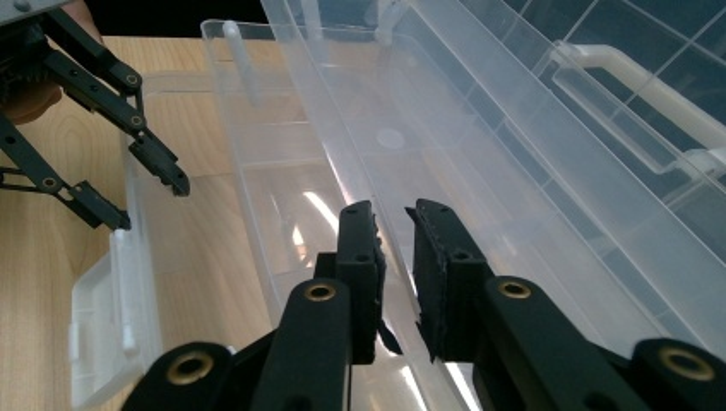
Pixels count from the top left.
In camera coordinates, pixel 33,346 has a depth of 22 cm.
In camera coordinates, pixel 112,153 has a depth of 33 cm.
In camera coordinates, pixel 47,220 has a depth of 27 cm.
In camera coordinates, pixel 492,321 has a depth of 7 cm.
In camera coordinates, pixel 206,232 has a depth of 30 cm.
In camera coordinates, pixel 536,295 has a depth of 7 cm.
